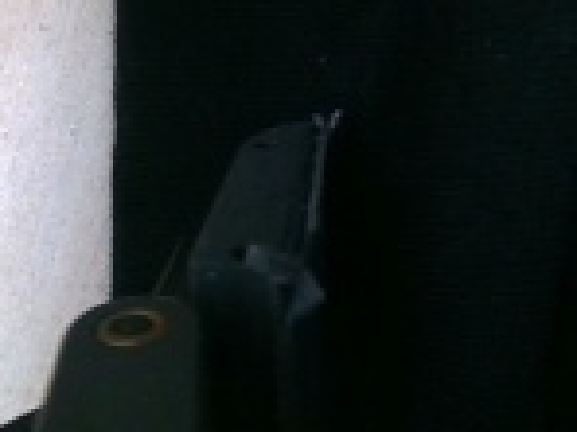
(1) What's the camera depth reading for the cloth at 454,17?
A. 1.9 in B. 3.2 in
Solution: B
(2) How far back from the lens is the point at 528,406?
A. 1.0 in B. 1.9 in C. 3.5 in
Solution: C
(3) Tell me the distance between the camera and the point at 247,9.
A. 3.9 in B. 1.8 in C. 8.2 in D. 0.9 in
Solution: A
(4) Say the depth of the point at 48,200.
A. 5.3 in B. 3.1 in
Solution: A
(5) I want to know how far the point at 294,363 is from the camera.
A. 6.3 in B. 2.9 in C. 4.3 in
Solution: B
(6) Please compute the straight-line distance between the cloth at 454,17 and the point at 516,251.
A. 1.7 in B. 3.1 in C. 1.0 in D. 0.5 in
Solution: C
